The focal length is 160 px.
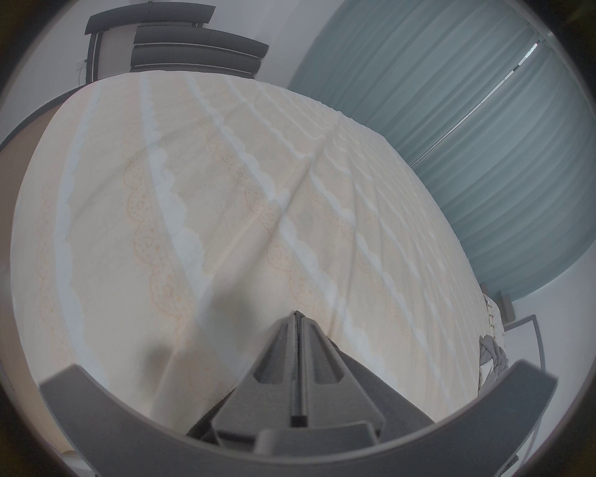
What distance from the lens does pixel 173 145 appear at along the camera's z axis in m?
0.105

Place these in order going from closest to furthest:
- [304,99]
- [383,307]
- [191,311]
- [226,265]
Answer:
1. [191,311]
2. [226,265]
3. [383,307]
4. [304,99]

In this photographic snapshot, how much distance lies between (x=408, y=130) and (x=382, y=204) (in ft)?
4.488

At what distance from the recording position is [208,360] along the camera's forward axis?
0.199 feet

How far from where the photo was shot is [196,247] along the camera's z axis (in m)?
0.084

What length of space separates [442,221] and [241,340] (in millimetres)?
949

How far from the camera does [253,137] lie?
0.163 m

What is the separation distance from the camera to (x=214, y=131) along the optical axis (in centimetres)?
13.7

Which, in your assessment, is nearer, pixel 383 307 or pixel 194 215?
pixel 194 215

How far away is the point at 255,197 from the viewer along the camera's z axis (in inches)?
4.79

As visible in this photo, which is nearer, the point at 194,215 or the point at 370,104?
the point at 194,215

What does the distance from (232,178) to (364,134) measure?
24.99 inches

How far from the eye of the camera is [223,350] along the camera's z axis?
0.067m

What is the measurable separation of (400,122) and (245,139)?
4.992 feet

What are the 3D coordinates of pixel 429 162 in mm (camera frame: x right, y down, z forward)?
(1072, -617, 991)

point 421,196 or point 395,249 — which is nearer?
point 395,249

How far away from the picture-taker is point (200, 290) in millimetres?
75

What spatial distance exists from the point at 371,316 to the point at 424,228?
340 mm

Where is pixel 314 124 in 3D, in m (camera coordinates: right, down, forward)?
(0.037, -0.234, 0.286)

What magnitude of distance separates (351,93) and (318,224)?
1.748 meters

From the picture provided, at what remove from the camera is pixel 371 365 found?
10.1 centimetres

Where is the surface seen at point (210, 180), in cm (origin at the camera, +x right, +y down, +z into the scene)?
(-6.5, -4.4, 10.9)

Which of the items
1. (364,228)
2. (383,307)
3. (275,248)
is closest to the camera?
(275,248)
